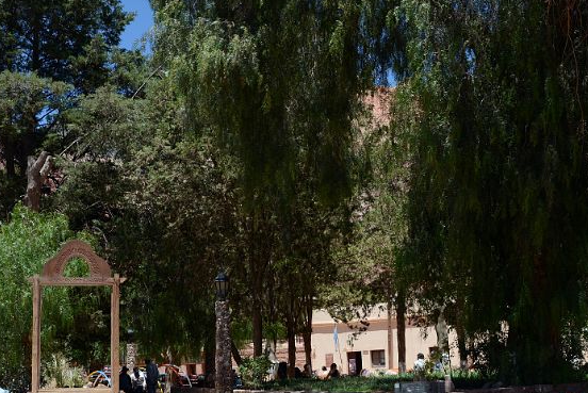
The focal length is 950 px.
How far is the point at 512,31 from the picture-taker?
15.1 meters

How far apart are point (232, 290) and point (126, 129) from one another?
6.95 m

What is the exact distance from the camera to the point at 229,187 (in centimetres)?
2266

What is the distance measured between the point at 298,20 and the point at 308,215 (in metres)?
7.72

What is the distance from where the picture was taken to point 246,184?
17.6 meters

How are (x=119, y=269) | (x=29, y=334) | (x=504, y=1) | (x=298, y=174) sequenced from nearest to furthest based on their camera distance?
(x=504, y=1)
(x=298, y=174)
(x=29, y=334)
(x=119, y=269)

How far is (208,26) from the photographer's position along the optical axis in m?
16.9

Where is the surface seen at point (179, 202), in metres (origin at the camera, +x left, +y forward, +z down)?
(2.76, 23.19, 0.16)

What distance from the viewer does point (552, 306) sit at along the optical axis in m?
15.5

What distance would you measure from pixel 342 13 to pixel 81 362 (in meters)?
17.6

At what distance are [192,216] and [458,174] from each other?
371 inches

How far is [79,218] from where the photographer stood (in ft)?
96.9

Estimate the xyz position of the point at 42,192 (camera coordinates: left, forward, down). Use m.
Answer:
(7.77, 29.85, -0.12)

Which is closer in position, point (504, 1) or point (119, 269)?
point (504, 1)

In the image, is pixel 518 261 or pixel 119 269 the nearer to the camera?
pixel 518 261

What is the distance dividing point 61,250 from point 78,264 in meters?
6.91

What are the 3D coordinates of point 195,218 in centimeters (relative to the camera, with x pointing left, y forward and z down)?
(237, 2309, 54)

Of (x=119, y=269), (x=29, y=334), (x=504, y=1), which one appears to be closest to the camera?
(x=504, y=1)

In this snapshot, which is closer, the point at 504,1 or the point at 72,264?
the point at 504,1

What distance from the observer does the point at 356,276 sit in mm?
27911

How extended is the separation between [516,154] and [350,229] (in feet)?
28.5

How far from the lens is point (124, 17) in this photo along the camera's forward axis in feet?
119

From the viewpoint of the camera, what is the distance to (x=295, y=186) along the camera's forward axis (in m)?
18.8
